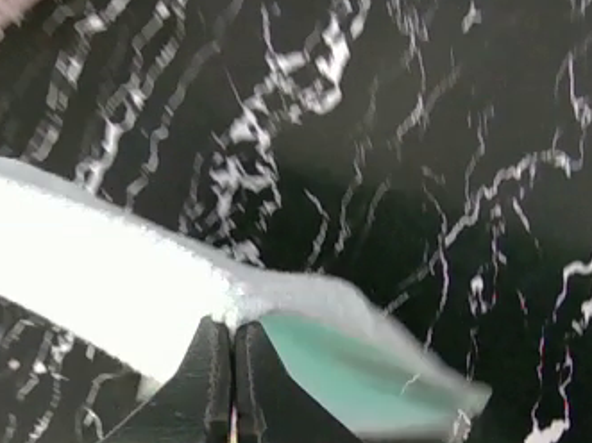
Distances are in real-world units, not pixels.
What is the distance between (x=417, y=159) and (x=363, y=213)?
43 mm

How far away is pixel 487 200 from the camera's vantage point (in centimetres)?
39.3

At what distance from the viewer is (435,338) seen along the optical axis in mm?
377

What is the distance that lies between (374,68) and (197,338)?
0.335 metres

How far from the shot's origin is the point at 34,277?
190 millimetres

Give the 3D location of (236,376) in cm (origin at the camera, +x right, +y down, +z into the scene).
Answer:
(-1.0, 2.5, 11.2)

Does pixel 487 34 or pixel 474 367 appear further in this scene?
pixel 487 34

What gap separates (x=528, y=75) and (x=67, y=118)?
310 millimetres

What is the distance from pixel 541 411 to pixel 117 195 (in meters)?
0.288

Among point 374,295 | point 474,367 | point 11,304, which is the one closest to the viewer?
point 474,367

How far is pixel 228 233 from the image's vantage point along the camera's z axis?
0.432m

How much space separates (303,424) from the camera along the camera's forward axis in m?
0.090

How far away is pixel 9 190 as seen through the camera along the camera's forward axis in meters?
0.187

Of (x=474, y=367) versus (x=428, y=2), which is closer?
(x=474, y=367)

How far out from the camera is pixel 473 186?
39.7 cm

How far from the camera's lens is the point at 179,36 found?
1.608 ft

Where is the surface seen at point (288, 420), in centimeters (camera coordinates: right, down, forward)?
(-0.1, 2.6, 9.1)

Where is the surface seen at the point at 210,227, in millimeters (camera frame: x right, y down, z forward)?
(-54, 4, 437)

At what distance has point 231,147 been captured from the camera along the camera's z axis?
0.450 m

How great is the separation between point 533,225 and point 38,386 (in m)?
0.315

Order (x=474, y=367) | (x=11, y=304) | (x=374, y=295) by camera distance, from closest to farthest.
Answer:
(x=474, y=367), (x=374, y=295), (x=11, y=304)

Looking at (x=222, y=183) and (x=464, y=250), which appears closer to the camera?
(x=464, y=250)

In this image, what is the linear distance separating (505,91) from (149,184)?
226 mm
